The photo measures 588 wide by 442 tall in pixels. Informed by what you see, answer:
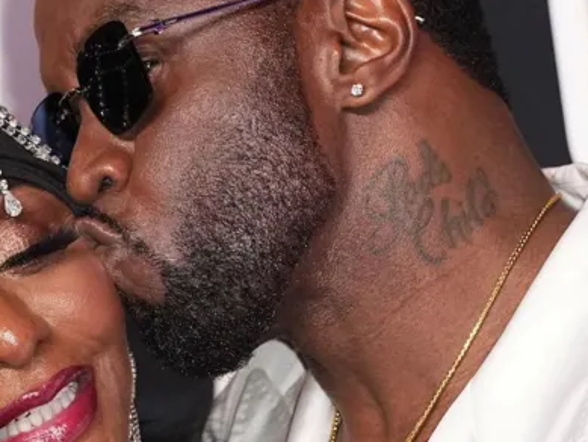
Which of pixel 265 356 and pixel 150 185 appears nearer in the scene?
pixel 150 185

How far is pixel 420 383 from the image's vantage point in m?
2.08

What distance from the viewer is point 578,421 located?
73.1 inches

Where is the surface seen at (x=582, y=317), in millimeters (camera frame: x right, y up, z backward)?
(338, -114, -1922)

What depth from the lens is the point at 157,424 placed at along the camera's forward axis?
2880mm

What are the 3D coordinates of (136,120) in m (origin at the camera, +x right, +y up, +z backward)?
(-0.20, 0.13, -2.04)

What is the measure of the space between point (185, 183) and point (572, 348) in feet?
1.69

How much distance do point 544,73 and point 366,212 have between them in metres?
0.83

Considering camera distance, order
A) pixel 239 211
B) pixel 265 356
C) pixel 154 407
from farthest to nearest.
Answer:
pixel 154 407 > pixel 265 356 > pixel 239 211

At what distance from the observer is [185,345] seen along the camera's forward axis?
2.07 meters

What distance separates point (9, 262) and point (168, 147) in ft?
0.93

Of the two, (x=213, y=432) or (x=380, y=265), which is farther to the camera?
(x=213, y=432)

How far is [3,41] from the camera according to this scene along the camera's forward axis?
269cm

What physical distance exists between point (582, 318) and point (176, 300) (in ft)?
1.64

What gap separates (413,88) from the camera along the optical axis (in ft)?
6.72

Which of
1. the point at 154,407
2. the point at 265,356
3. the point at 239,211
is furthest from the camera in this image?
the point at 154,407

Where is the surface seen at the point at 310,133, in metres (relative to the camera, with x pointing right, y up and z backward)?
(0.02, 0.11, -2.01)

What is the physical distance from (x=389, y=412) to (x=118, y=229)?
435 mm

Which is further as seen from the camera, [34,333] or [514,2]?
[514,2]

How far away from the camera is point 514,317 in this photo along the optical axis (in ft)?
6.44

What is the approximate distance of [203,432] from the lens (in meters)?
2.65

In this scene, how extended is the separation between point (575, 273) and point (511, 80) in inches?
35.4

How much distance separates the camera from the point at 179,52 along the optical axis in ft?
6.66
